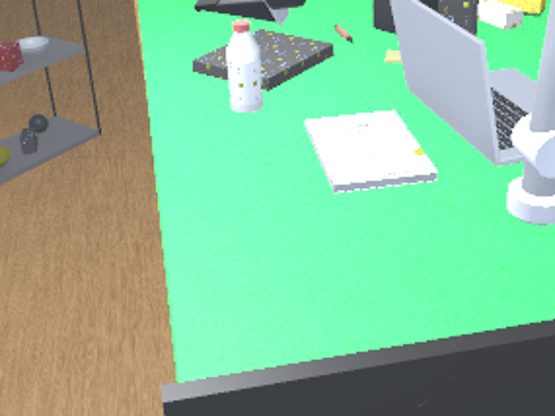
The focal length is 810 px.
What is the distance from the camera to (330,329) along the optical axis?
0.905 m

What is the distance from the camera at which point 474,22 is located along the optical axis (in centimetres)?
162.6

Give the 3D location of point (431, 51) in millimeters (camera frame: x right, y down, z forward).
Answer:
(245, -250, 1271)

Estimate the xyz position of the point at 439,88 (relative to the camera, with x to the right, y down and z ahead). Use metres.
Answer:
(0.263, -0.195, 1.302)

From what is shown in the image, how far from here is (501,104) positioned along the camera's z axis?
136.1cm

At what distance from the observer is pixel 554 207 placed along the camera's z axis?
1042 mm

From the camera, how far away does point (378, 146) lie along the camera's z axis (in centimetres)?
124.5

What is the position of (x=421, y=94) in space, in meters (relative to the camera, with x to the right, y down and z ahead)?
(0.252, -0.199, 1.397)

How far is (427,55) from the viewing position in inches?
50.97

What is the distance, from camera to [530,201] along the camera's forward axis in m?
1.048

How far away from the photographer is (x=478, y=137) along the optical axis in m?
1.222

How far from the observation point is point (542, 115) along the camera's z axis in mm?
1001

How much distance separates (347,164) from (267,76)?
355mm
